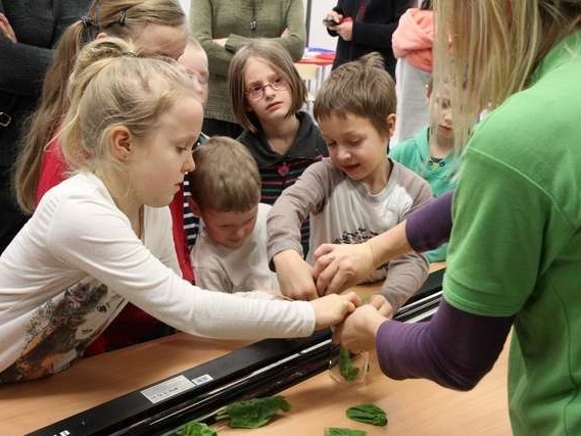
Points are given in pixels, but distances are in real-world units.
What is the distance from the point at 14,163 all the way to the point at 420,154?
49.4 inches

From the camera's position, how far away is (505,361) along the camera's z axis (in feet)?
4.85

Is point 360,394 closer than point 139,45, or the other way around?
point 360,394

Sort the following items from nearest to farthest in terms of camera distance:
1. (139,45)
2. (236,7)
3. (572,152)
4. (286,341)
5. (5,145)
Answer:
(572,152), (286,341), (139,45), (5,145), (236,7)

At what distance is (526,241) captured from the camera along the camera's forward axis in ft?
2.36

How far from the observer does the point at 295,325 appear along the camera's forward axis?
129 centimetres

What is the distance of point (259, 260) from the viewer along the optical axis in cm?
176

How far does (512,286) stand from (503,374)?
74 cm

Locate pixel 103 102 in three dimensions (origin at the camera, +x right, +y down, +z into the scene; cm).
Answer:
(-35, -21, 127)

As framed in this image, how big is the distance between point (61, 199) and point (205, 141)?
28.6 inches

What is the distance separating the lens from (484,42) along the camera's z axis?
77 centimetres

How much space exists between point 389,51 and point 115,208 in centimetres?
271

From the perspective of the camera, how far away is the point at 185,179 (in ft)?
5.74

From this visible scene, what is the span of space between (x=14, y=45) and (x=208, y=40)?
113 cm

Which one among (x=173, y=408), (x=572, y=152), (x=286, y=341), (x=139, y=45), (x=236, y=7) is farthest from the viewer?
(x=236, y=7)

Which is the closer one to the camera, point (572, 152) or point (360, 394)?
point (572, 152)

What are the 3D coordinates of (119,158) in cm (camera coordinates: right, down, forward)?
(-32, -11, 127)

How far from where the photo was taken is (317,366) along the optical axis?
1.38 m

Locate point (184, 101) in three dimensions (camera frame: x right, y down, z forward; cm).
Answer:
(-20, -22, 128)

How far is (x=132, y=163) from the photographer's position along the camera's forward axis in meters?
1.28

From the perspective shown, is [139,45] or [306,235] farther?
[306,235]

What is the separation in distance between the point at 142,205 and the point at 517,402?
2.70 feet

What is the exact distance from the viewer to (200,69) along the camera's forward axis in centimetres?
201
